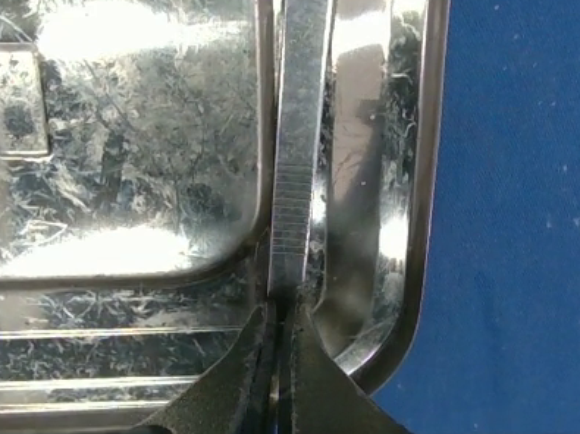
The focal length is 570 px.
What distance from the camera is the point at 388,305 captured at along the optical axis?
0.145m

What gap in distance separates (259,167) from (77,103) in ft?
0.143

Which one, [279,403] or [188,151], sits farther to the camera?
[188,151]

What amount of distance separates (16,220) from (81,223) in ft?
0.049

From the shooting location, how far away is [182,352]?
0.496ft

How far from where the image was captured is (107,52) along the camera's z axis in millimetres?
128

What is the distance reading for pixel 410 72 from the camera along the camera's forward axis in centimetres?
12.9

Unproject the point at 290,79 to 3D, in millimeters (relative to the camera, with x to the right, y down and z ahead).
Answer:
(0, -27, 111)

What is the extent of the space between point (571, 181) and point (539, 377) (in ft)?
0.192

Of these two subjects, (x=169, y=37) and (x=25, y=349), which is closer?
(x=169, y=37)

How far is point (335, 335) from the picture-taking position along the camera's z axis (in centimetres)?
14.8

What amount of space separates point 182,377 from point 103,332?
0.078ft

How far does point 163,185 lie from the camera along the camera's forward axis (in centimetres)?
13.8

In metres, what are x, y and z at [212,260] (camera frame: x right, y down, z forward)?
(-0.019, 0.011, 0.144)

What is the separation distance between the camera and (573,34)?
0.131 m

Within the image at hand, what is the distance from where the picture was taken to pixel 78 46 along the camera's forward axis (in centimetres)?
12.7

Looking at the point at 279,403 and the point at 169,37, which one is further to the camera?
the point at 169,37

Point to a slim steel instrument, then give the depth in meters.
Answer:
(306,81), 0.111 meters
